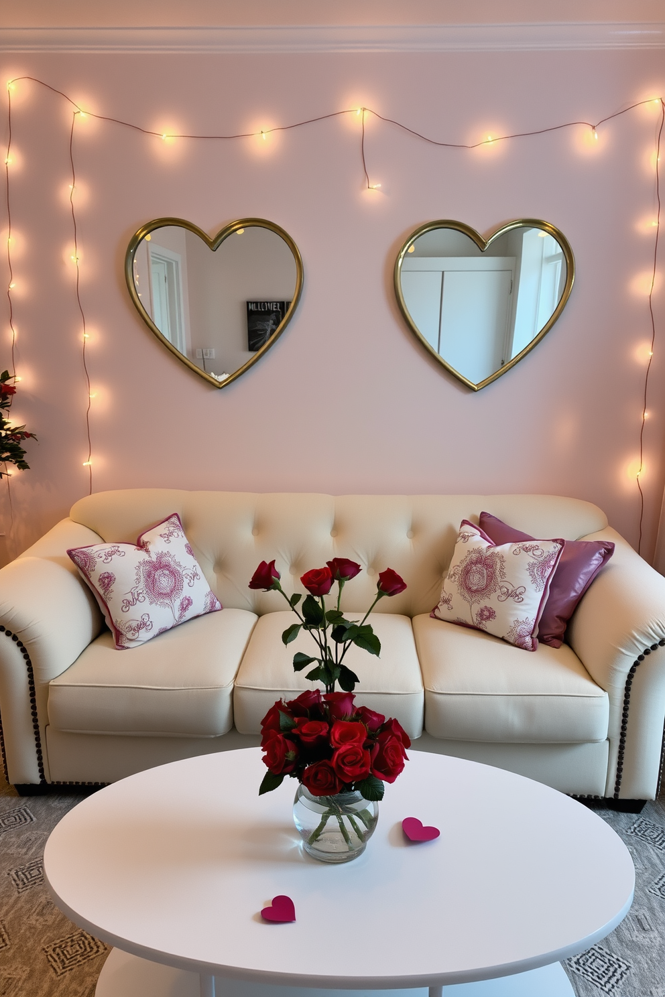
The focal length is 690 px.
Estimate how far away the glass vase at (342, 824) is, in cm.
133.7
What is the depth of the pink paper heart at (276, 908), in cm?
122.1
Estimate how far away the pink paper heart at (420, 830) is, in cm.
141.7
